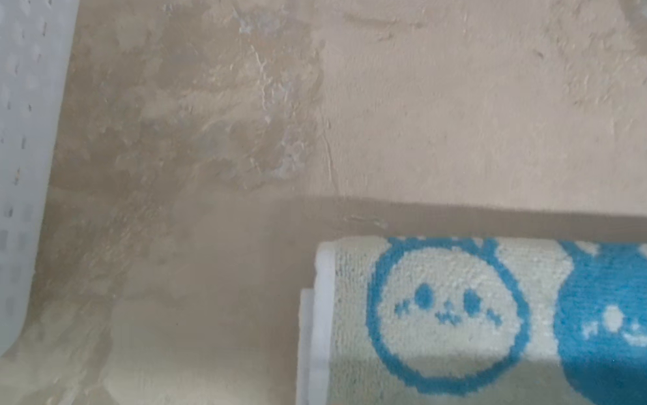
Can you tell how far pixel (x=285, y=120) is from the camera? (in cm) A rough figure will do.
roughly 18 centimeters

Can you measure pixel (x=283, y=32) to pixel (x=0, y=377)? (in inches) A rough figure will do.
roughly 7 inches

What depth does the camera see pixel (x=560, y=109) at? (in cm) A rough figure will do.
roughly 17 centimeters

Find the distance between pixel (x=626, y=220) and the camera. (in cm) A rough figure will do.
roughly 16 centimeters

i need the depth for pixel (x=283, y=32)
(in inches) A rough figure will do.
roughly 7 inches

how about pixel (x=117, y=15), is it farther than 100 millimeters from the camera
yes

